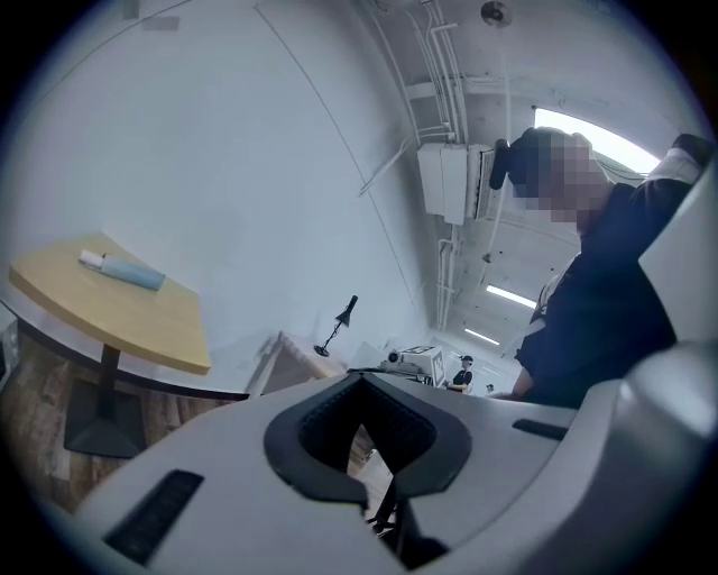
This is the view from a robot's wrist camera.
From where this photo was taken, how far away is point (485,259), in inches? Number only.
80.0
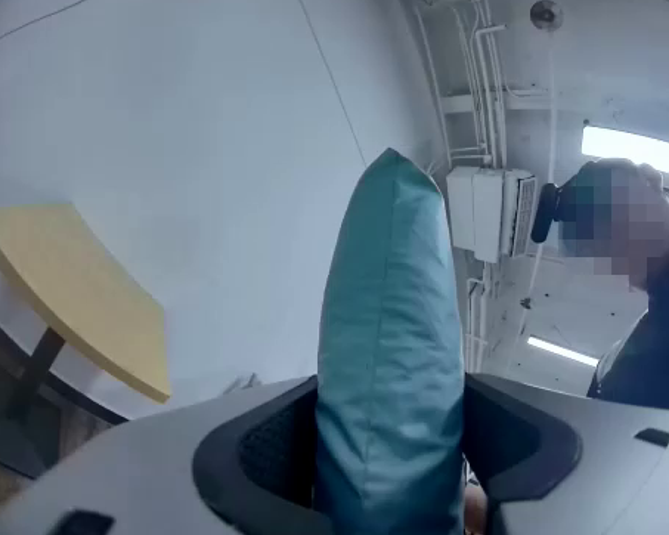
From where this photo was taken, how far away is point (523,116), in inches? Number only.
48.0
